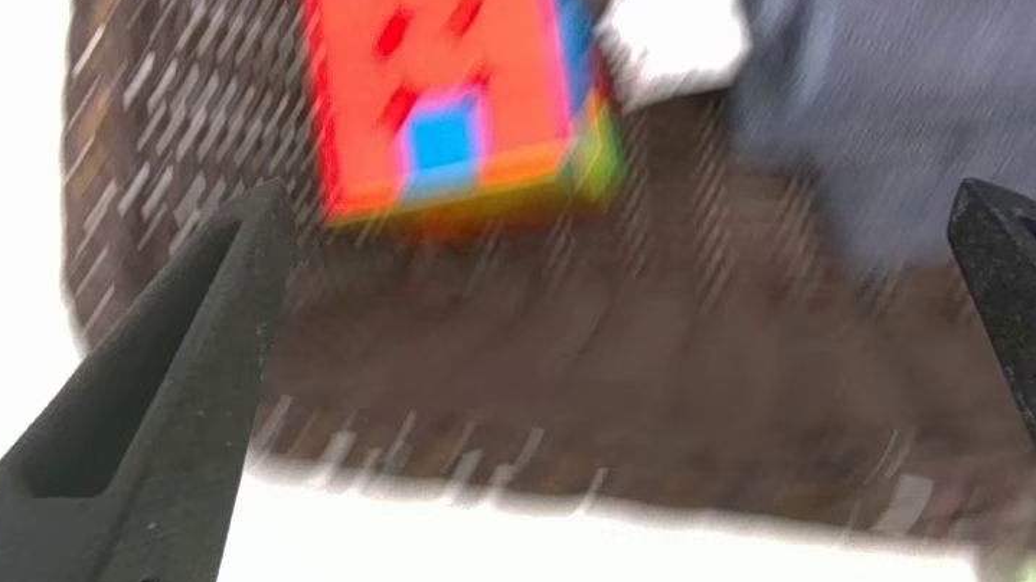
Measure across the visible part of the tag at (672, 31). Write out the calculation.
True span ~ 3.6 cm
Edges: (602, 49), (744, 14)
Span in the image = sqrt((744 - 602)**2 + (49 - 14)**2) = 146 px
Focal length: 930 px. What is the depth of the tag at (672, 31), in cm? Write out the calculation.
Distance from the camera = focal length * true span / span in the image = 930 * 3.6 / 146 = 22.9 cm
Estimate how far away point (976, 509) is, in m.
0.15
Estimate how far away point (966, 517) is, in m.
0.15
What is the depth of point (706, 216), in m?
0.26
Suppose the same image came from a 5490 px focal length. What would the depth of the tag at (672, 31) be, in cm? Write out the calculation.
Distance from the camera = focal length * true span / span in the image = 5490 * 3.6 / 146 = 135.4 cm
